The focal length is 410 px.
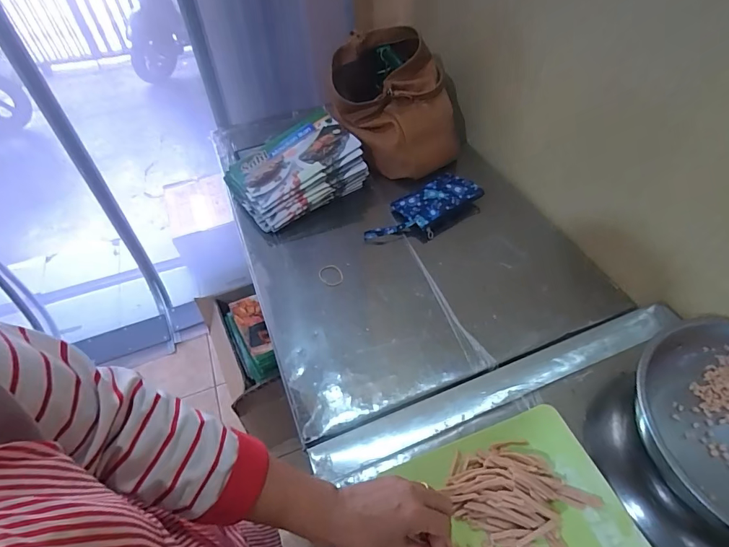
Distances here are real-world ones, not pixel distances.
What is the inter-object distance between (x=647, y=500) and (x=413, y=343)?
1.210 feet

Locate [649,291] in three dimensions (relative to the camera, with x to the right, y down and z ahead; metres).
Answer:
(0.485, 0.030, 0.704)

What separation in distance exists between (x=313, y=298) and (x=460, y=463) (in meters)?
0.387

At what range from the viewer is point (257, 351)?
0.958 meters

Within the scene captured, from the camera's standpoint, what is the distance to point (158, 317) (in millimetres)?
1576

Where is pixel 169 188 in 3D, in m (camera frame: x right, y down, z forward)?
(-0.945, -0.411, 2.000)

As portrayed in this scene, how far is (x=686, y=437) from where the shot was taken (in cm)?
50.2

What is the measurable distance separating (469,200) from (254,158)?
1.581 ft

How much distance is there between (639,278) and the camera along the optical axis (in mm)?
715

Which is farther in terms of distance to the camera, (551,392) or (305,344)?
(305,344)

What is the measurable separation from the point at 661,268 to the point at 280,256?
689 millimetres

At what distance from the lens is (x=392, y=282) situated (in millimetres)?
776

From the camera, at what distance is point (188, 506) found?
33.9 cm

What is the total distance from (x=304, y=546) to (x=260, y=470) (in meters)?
0.857

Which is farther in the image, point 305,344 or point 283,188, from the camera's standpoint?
point 283,188

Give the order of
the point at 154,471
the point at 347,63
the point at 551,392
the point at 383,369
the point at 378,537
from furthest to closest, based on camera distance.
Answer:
the point at 347,63
the point at 383,369
the point at 551,392
the point at 378,537
the point at 154,471

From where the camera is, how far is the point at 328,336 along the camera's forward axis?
0.704 meters

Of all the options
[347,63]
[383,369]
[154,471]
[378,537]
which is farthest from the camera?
[347,63]

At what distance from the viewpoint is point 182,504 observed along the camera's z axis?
13.26 inches

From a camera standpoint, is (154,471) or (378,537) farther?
(378,537)

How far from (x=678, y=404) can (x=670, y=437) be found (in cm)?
4.8

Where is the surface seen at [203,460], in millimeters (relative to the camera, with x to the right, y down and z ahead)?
(-134, 154, 342)

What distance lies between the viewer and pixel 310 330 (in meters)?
0.712
